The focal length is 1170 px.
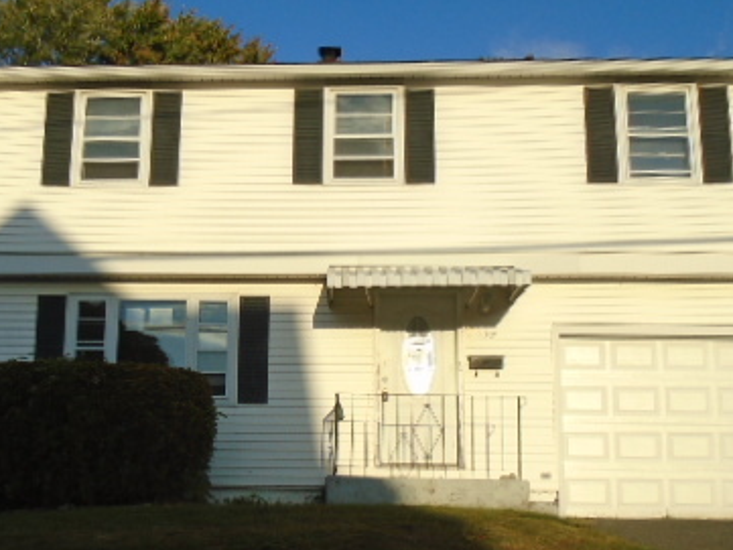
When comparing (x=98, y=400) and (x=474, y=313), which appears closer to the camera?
(x=98, y=400)

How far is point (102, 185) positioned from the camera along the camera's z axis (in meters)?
13.9

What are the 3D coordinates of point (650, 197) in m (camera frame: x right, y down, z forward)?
(3.27, -0.88, 13.89)

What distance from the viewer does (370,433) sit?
43.2 ft

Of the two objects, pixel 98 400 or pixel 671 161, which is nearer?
pixel 98 400

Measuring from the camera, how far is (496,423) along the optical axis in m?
13.2

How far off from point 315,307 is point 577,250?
307cm

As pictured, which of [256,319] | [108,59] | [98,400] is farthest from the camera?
[108,59]

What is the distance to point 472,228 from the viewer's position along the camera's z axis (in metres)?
13.7

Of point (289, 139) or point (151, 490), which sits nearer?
point (151, 490)

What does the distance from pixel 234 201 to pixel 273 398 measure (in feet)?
7.91

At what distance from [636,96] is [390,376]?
450cm

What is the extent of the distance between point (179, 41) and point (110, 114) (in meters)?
13.4

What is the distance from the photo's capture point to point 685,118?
46.8 feet

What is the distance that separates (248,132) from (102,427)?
4.49 metres

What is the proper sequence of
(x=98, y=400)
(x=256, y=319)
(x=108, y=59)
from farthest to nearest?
(x=108, y=59)
(x=256, y=319)
(x=98, y=400)

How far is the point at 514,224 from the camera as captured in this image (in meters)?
13.8

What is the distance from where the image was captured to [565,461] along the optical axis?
13168 mm

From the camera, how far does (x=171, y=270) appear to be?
44.5 feet

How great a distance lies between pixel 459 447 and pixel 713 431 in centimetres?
285

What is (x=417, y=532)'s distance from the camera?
29.1ft

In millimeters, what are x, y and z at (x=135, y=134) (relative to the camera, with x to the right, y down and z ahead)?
(-2816, -1703, 14242)

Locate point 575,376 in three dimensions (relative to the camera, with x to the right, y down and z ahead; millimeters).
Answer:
(2370, 1159, 13464)
